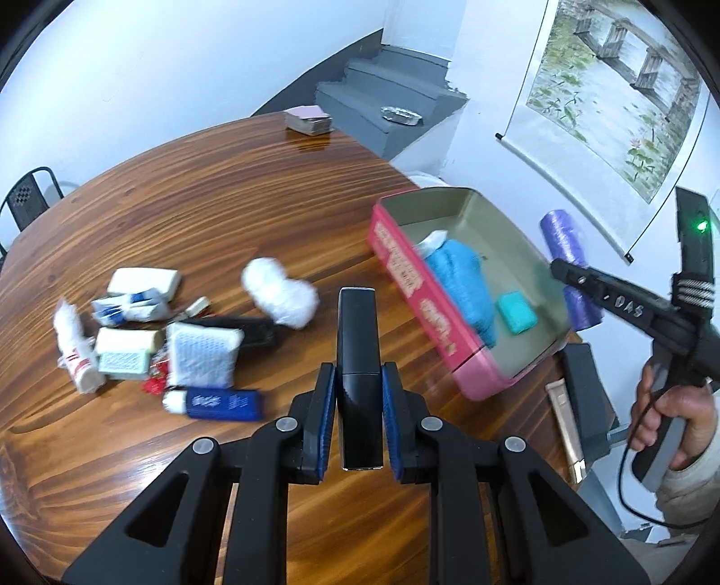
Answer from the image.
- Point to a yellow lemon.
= Not visible
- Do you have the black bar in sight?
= Yes
